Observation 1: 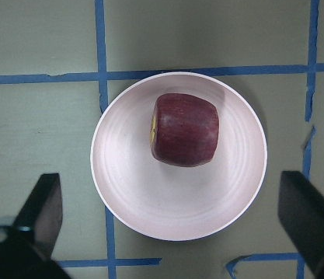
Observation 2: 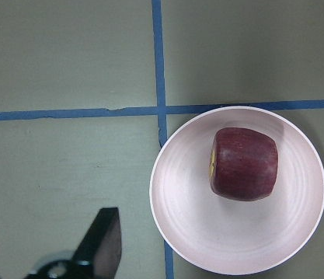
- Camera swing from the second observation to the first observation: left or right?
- Right.
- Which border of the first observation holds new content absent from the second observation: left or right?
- Right.
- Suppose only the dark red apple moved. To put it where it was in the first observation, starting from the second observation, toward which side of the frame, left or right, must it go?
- Left.
